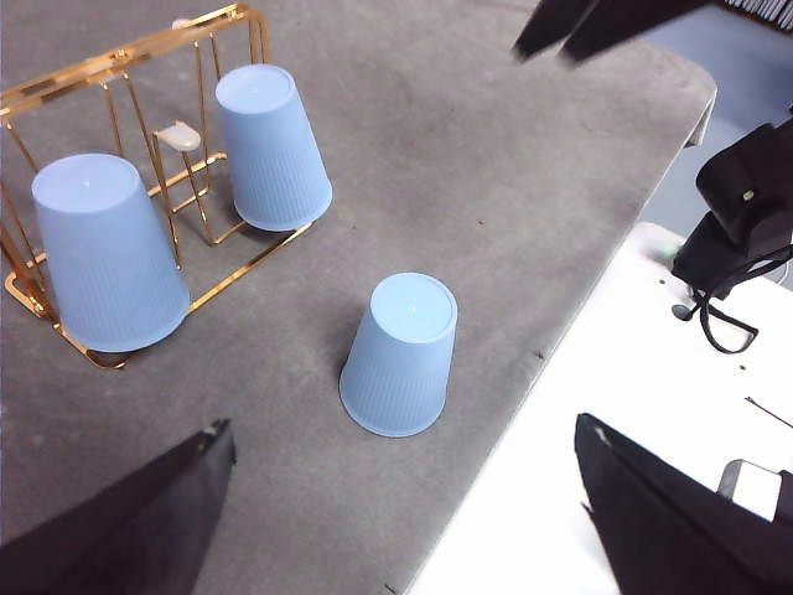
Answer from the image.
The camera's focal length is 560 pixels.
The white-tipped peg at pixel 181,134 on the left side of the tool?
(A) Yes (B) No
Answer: A
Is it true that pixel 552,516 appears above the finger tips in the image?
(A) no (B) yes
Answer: A
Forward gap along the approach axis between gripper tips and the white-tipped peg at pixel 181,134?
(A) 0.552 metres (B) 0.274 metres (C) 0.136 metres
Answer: B
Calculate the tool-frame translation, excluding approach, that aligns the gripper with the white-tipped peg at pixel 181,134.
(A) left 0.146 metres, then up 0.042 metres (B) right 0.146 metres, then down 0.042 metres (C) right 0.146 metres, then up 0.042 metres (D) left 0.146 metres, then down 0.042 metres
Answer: A
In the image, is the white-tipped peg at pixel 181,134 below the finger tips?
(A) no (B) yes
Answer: A
